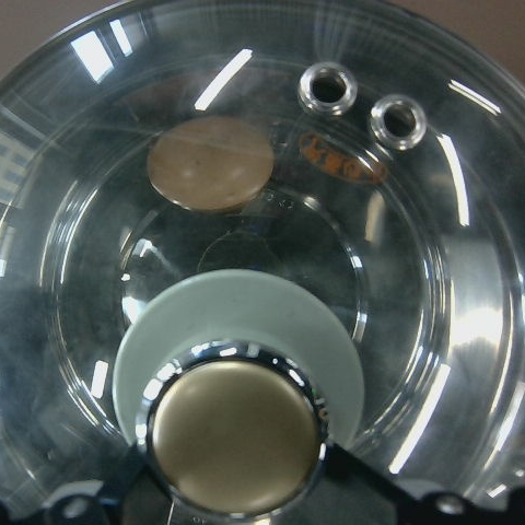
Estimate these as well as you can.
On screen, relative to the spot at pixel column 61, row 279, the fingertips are lower.
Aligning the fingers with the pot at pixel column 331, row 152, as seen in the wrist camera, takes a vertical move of 99 mm up.
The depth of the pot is 231 mm.
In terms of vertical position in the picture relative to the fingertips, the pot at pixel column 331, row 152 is further up.
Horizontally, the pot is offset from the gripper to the right.
